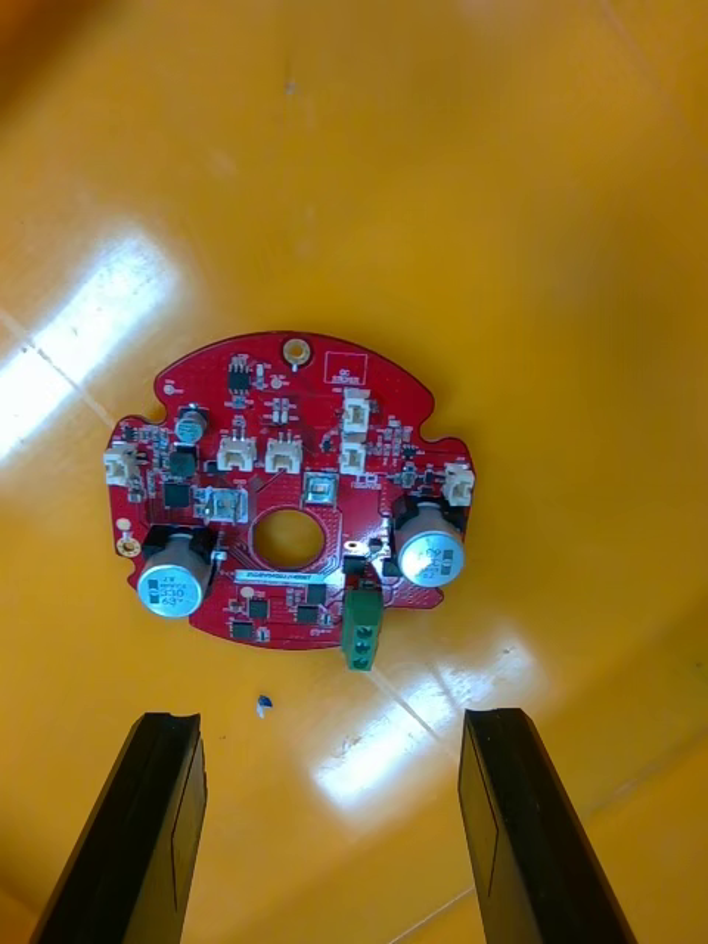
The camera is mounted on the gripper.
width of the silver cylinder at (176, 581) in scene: 0.7 inches.
